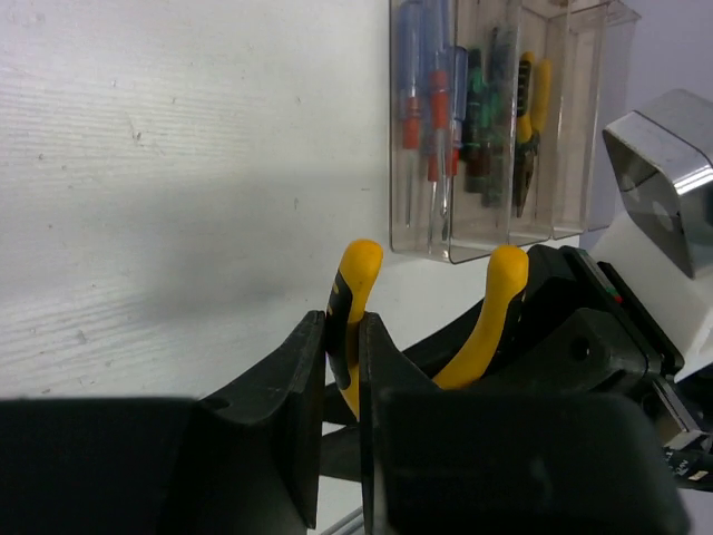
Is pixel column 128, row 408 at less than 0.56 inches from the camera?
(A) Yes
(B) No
B

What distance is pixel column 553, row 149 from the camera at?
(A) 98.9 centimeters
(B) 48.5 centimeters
B

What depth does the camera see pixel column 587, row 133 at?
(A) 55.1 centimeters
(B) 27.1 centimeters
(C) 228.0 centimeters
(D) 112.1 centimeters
A

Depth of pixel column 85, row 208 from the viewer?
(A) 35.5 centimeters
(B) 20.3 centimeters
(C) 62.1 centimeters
B

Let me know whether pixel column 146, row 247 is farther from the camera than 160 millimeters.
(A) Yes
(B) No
A

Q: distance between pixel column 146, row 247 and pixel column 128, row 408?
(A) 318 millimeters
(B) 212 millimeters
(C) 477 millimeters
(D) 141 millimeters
B

